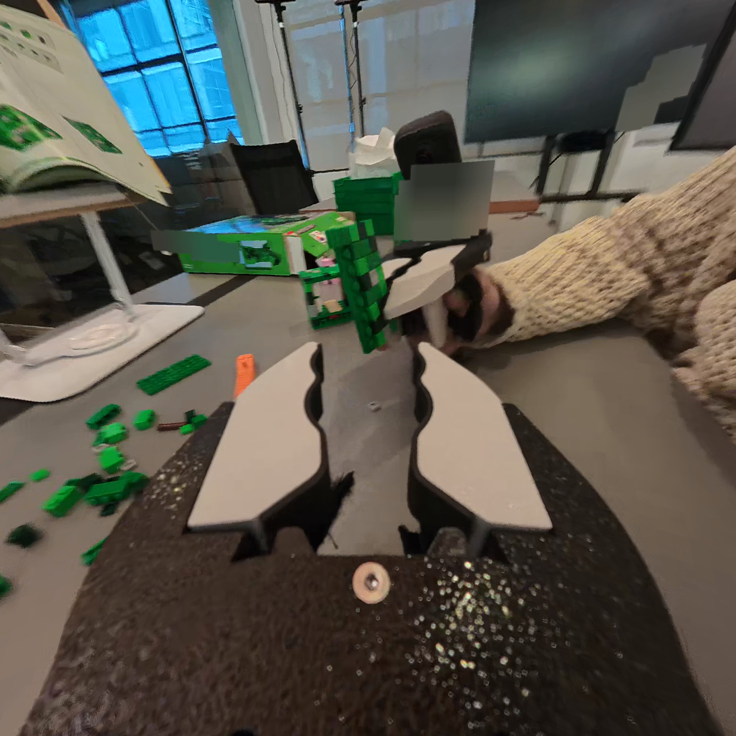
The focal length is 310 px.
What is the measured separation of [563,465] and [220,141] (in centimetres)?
534.3

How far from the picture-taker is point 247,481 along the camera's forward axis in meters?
0.070

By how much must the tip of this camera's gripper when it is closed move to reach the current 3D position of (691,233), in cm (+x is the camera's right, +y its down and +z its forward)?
(27.9, -10.7, 12.4)

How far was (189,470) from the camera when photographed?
0.072m

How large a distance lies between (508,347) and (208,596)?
0.320m

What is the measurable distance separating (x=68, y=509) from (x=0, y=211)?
0.286 m

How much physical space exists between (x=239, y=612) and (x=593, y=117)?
10.651 feet

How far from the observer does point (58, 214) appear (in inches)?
12.91

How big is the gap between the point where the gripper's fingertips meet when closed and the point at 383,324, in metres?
0.037

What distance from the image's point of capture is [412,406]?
0.837ft

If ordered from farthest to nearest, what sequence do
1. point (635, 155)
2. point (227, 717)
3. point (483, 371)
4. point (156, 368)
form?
1. point (635, 155)
2. point (156, 368)
3. point (483, 371)
4. point (227, 717)

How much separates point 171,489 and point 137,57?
229.62 inches

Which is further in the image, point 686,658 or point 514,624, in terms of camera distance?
point 686,658

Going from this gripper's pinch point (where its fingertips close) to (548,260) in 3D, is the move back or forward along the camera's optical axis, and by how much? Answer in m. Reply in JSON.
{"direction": "forward", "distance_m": 0.160}

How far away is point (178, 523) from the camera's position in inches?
2.43

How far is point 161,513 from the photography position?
0.063 m

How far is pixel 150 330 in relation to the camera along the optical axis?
1.361 ft

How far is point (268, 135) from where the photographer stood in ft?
12.129

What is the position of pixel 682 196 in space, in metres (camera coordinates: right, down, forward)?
(0.284, -0.155, 0.278)

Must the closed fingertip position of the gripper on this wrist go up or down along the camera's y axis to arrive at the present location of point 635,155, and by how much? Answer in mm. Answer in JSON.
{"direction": "up", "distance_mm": 2074}

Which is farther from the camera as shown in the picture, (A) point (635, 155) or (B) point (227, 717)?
(A) point (635, 155)

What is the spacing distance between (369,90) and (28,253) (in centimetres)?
373.7

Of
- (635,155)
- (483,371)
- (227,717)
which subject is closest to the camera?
(227,717)

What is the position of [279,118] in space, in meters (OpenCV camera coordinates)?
(-1.058, -2.972, 3.680)

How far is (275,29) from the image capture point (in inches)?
129.41

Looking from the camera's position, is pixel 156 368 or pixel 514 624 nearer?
pixel 514 624

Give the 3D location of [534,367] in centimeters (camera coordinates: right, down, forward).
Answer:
(15.4, -0.1, 28.5)
